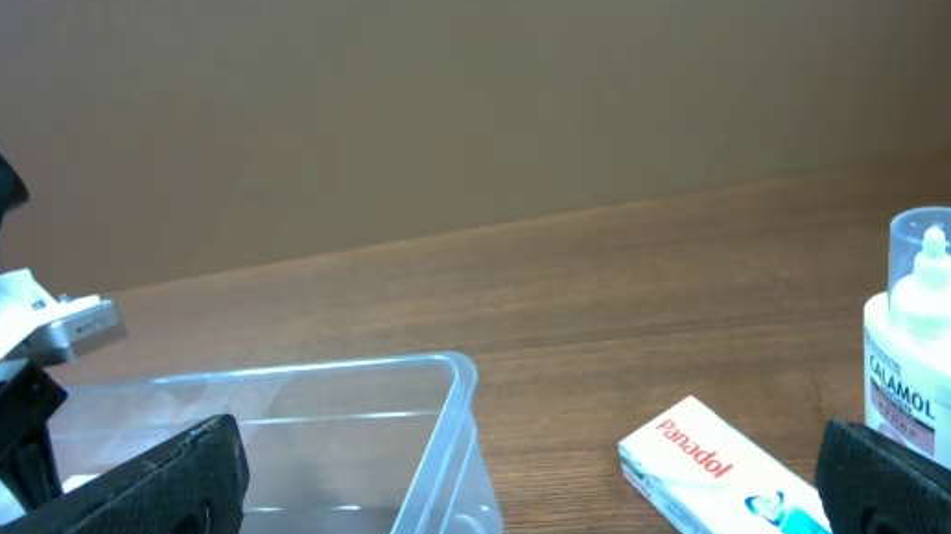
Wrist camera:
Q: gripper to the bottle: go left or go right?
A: right
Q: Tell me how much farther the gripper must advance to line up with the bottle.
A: 3.9in
